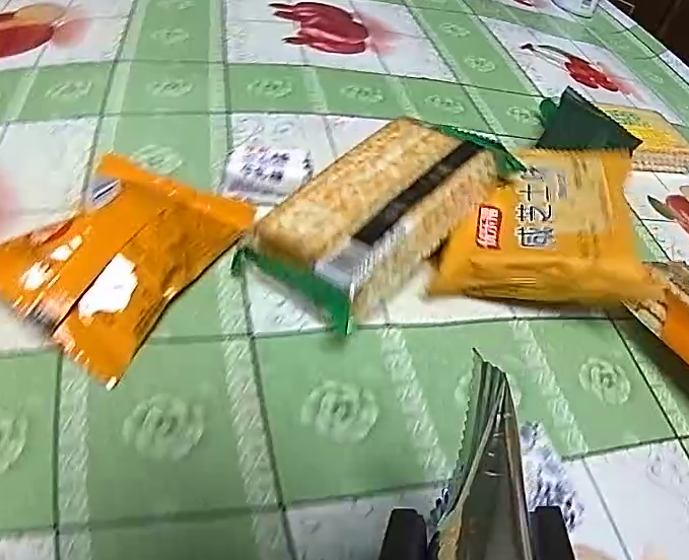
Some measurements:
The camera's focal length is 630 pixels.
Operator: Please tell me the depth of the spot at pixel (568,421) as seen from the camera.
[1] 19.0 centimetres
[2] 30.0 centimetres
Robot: 1
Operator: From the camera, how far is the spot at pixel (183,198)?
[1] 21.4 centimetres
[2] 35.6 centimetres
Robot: 1
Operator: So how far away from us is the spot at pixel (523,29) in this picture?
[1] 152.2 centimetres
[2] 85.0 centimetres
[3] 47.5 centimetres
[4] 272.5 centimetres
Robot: 3
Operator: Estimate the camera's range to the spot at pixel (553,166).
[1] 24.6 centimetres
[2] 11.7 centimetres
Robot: 1
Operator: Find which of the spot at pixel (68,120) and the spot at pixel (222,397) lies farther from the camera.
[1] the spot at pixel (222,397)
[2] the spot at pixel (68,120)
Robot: 2
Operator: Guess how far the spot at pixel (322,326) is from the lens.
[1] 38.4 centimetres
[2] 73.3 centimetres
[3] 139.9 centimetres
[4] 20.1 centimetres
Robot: 4
